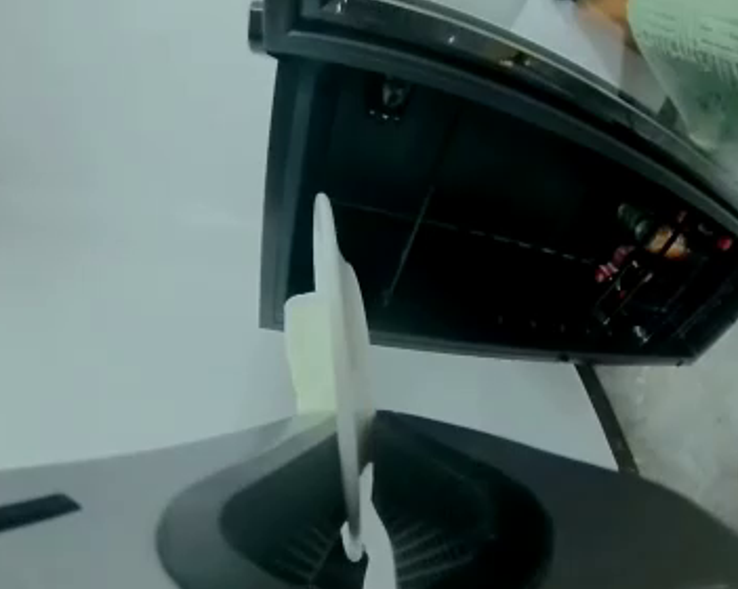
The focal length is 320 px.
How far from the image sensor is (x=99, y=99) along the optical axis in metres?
0.600

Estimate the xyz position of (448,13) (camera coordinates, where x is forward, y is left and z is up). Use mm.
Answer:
(139, -46, 160)

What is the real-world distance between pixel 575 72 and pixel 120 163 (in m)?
1.053

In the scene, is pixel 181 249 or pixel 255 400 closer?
pixel 255 400

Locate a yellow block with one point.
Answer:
(308, 352)

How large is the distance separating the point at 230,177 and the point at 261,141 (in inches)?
5.65

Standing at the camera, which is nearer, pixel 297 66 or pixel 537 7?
pixel 537 7

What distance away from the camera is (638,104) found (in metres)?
0.161

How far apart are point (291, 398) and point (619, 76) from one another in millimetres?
784

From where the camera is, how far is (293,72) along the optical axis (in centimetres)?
18.8

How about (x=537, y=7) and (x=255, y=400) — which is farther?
(x=255, y=400)

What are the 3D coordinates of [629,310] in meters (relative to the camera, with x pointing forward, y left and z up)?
(0.597, -0.585, -0.048)

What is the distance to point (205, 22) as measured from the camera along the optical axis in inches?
20.20

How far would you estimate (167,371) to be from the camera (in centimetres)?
69.4

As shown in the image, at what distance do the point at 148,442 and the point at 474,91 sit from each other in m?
0.815

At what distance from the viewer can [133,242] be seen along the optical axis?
905 mm

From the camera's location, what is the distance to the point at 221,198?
32.82 inches

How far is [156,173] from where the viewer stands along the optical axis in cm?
76.6
